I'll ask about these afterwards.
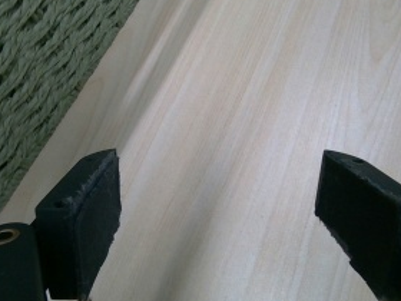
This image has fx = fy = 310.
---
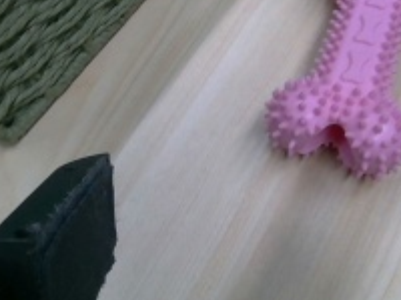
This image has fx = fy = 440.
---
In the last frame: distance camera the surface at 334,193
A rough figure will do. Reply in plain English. Somewhere near 180 mm.
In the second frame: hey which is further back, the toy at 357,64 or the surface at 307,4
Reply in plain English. The surface at 307,4 is the farther one.
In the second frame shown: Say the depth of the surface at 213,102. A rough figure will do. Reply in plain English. 205 mm from the camera.
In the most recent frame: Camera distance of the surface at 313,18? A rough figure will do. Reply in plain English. The depth is 219 mm.
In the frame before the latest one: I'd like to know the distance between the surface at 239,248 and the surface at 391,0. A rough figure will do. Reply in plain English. Just about 226 mm.
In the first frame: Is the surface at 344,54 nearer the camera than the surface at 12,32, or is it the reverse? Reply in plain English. The closer one is the surface at 12,32.
